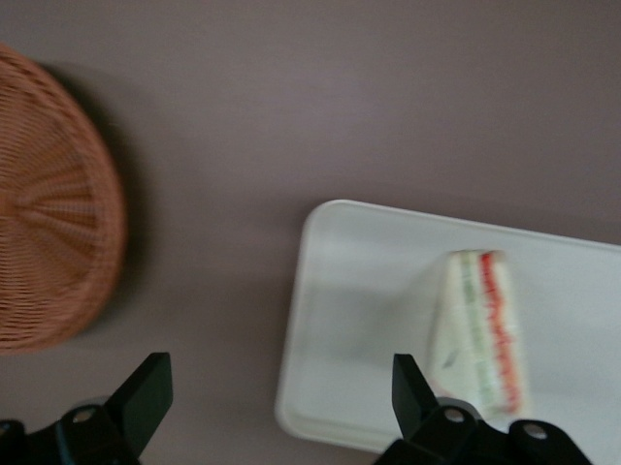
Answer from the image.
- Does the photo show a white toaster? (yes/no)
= no
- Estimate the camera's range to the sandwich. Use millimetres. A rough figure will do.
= 330
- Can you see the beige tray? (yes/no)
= yes
